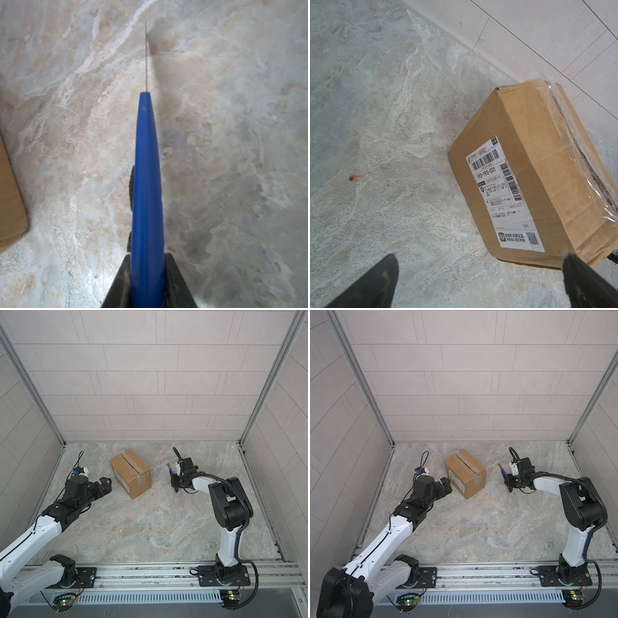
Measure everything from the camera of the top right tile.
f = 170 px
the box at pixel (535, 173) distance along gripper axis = 0.081 m
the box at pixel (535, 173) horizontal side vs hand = Right
